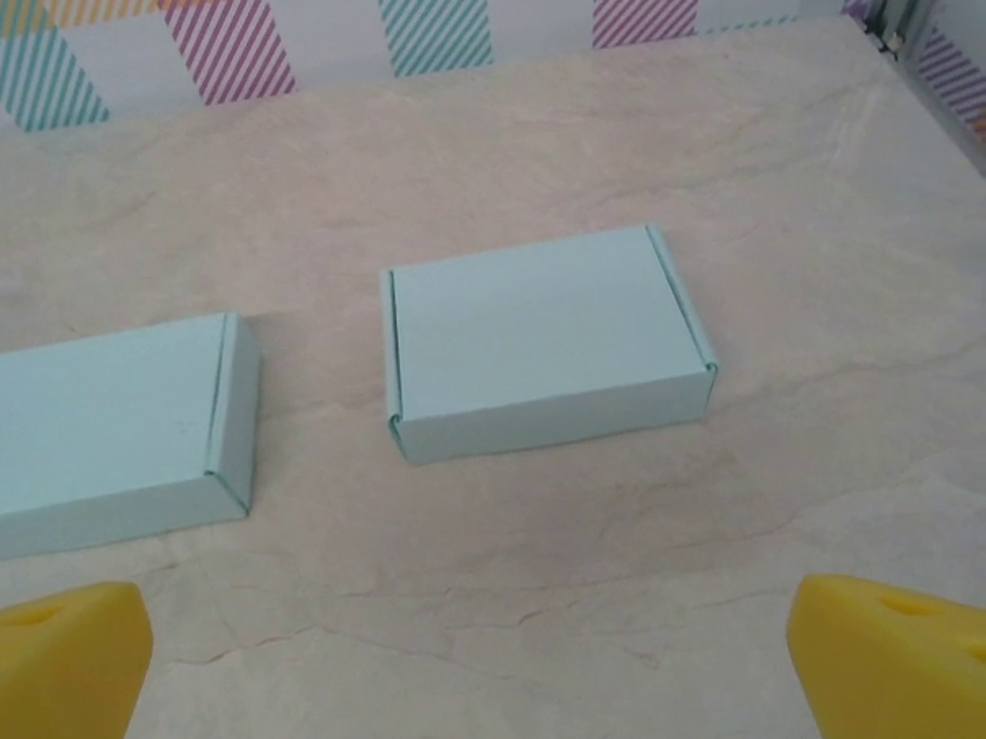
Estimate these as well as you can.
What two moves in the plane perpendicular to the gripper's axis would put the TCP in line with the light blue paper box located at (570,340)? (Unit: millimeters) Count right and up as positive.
53, -51
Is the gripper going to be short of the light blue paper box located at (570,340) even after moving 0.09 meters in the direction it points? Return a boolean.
true
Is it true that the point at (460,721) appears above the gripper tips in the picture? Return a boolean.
false
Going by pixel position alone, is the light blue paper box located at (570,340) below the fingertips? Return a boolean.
false
